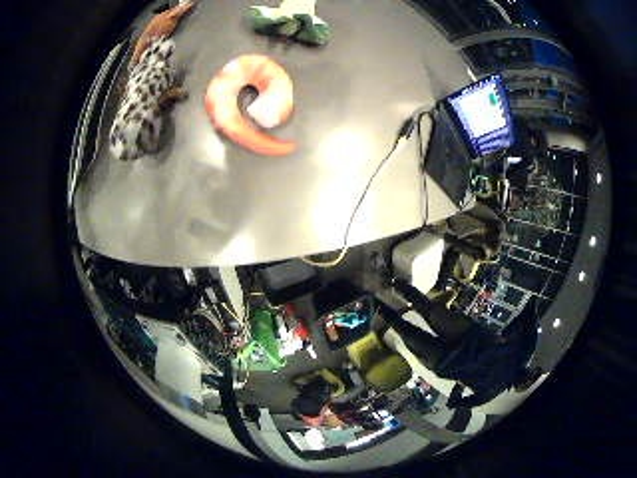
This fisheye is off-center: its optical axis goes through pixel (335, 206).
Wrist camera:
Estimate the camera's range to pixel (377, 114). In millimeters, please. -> 273 mm.
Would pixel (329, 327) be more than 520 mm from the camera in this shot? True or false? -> True.
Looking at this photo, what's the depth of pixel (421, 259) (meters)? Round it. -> 1.05 m.
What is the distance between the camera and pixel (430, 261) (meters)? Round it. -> 1.14 m.
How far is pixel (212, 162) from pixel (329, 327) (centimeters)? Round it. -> 131 cm.
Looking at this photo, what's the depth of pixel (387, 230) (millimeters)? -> 333 mm.
